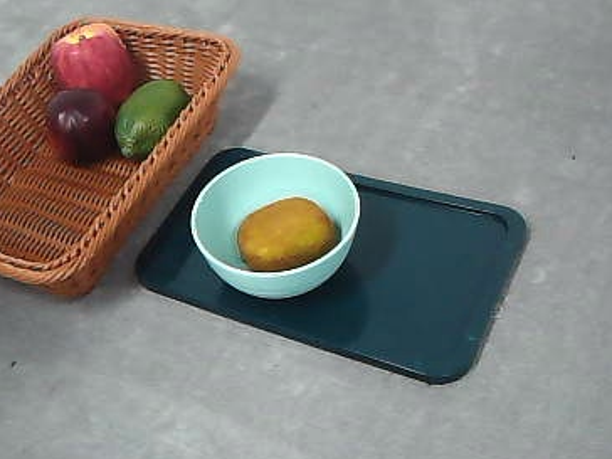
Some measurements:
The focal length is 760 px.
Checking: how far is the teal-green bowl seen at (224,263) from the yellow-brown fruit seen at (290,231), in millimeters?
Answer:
54 mm
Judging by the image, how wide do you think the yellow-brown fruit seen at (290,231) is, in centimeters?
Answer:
6.9 cm
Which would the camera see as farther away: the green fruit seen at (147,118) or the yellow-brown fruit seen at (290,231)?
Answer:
The green fruit
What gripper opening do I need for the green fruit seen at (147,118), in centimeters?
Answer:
4.3 cm
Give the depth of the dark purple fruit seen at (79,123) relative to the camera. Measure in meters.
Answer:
0.630 m
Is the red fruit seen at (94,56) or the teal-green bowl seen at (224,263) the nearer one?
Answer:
The teal-green bowl
